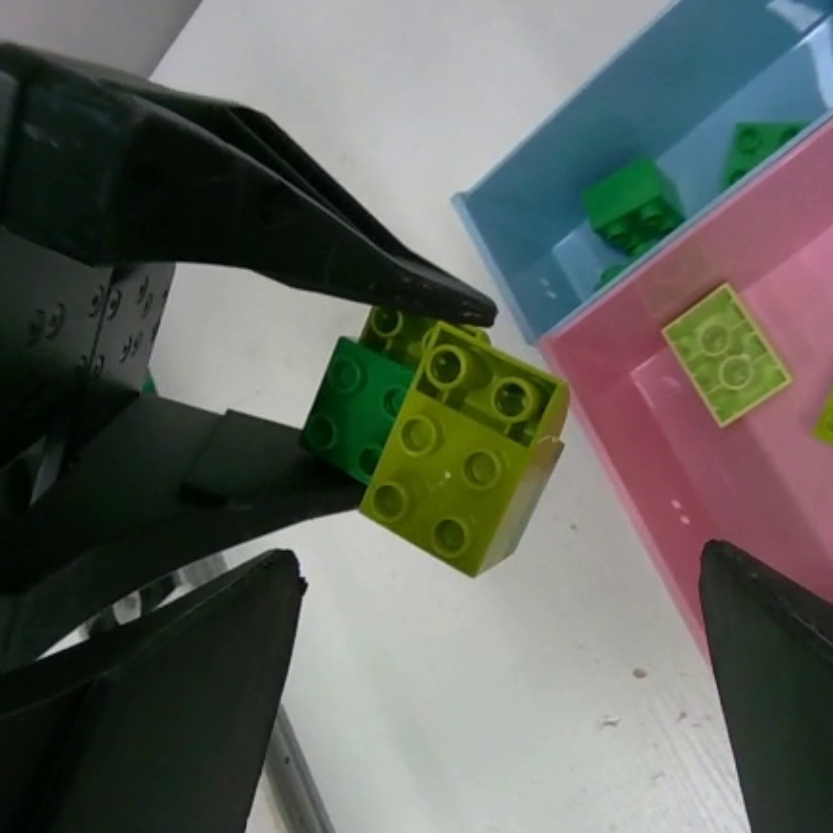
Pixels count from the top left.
For the yellow-green lego at x=472, y=448 to get to the green brick at x=736, y=371, it must be dragged across the image to the right.
toward the yellow-green lego at x=472, y=448, the camera-relative depth direction for the green brick at x=736, y=371: closer
Vertical direction of the green brick at x=736, y=371 from the blue container at x=719, y=65 in the frame: down
With the blue container at x=719, y=65 as the reference, the yellow-green lego at x=472, y=448 lies to the left in the picture.
In this shot, the vertical image direction of the yellow-green lego at x=472, y=448 with respect to the blue container at x=719, y=65 is down.
